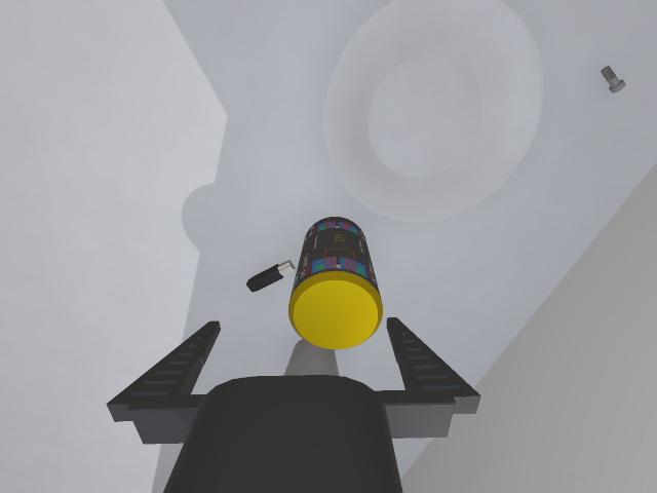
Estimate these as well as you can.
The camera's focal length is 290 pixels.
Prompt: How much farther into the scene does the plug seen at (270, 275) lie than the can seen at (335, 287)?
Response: 12.3 cm

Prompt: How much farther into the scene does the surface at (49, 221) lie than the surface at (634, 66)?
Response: 6.5 cm

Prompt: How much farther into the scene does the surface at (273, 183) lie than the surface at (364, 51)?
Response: 6.0 cm

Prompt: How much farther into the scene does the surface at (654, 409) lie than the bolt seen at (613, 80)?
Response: 17.1 cm

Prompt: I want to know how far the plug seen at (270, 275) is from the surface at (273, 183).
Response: 9.7 cm

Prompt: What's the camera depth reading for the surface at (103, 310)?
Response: 35.1 cm

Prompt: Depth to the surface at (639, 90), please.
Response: 24.7 cm

